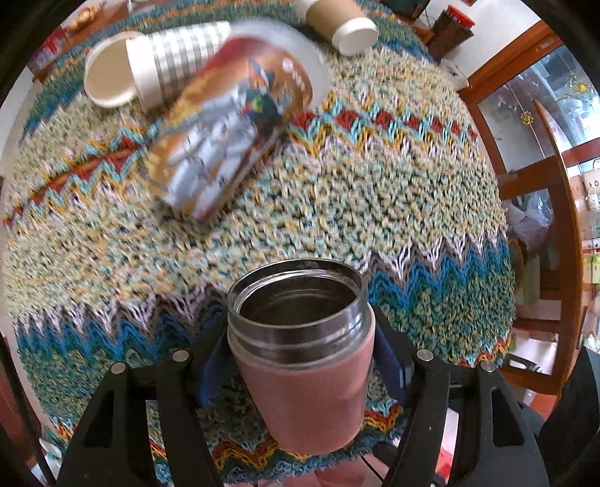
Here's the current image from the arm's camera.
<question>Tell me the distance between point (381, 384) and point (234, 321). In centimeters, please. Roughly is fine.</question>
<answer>It's about 15 centimeters.</answer>
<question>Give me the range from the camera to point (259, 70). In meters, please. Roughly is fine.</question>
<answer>Somewhere near 0.09 meters.</answer>
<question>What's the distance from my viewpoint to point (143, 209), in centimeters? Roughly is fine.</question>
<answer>I'd say 14 centimeters.</answer>
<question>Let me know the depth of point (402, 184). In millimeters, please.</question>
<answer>I'd estimate 179 millimeters.</answer>
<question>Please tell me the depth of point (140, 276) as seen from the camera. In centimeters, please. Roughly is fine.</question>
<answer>14 centimeters.</answer>
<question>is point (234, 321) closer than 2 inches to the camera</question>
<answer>no</answer>
